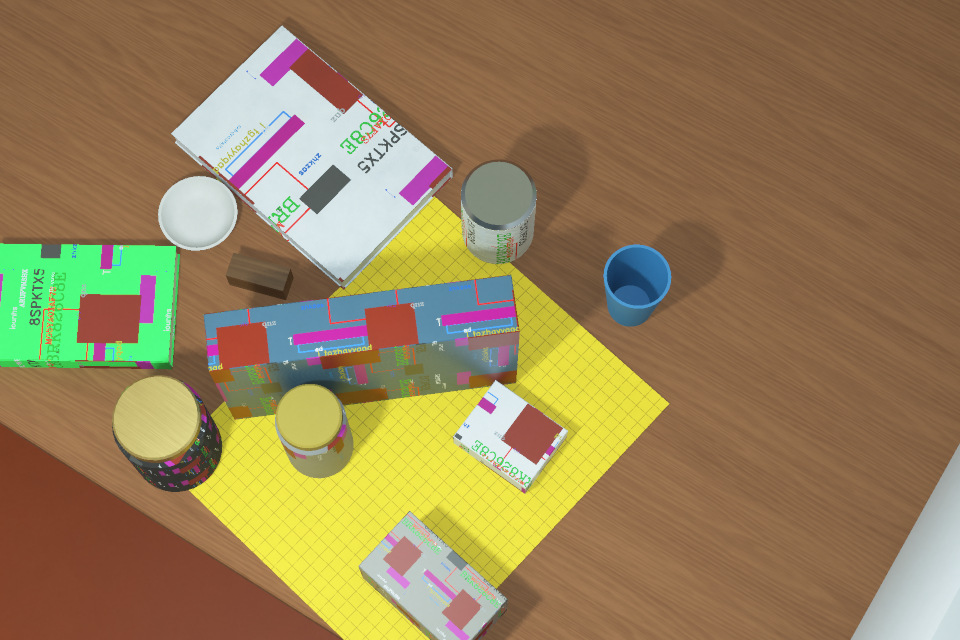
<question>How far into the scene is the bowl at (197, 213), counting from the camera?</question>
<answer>6.2 feet</answer>
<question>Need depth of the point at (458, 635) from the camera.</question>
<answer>5.5 feet</answer>
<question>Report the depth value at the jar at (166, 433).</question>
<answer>5.5 feet</answer>
